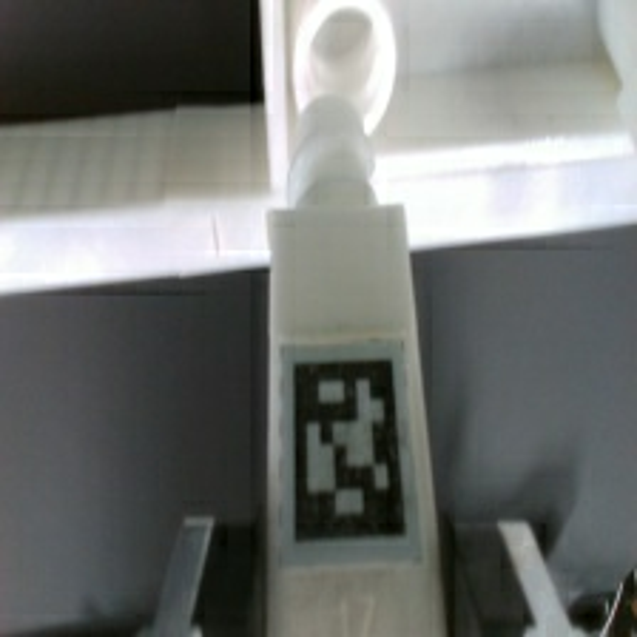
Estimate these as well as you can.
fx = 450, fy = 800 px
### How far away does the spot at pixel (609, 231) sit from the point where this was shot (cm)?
Approx. 22.8 centimeters

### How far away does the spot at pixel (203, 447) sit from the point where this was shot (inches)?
Approx. 11.2 inches

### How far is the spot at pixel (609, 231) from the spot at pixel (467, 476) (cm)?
Approx. 14.5 centimeters

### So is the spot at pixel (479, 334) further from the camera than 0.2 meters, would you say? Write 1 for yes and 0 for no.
1

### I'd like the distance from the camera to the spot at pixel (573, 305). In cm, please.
Approx. 25.3 centimeters

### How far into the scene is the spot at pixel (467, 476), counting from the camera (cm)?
Approx. 33.4 centimeters

